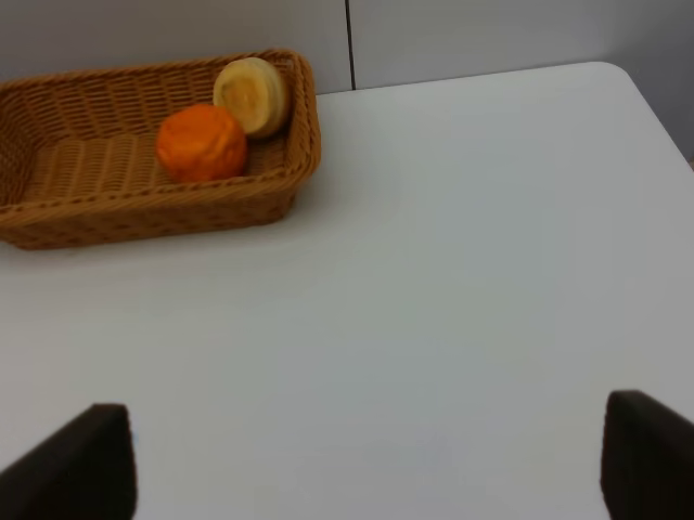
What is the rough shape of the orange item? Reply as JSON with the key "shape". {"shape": "round"}
Can you tell how far the point at (522,384) is from the camera? No need to be exact. Reply in plain English. It's about 17 inches away.
I'd like the distance from the camera to the point at (220,453). No need to be exact. Reply in plain English. Maybe 16 inches.
Compare the depth of the point at (384,77) and the point at (93,380); which is closer to the camera? Reply in plain English. The closer one is the point at (93,380).
The point at (288,39) closer than the tan basket at (142,222)? (yes/no) no
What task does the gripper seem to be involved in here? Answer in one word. Tidying
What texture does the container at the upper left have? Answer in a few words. Woven, like wicker
